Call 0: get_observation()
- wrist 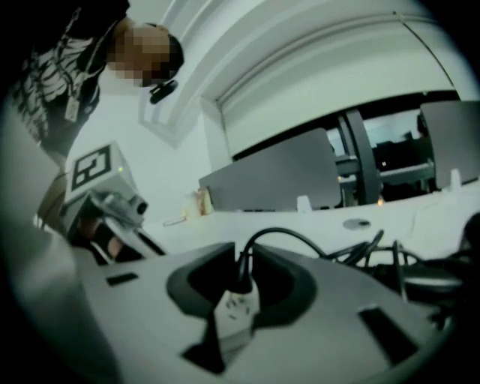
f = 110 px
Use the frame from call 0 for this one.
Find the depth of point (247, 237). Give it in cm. 28.1
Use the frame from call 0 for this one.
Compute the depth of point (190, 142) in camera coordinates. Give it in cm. 107.5
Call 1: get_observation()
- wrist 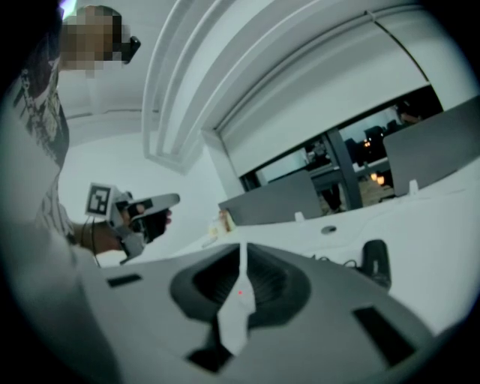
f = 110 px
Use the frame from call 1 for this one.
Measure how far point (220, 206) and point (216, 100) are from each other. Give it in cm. 94.0
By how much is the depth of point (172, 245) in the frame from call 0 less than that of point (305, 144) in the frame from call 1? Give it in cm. 42.8
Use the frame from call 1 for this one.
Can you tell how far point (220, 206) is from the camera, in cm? 101.4
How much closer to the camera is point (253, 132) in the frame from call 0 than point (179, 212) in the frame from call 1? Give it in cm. 62.2
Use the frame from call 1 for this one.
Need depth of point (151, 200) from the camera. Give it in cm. 18.0
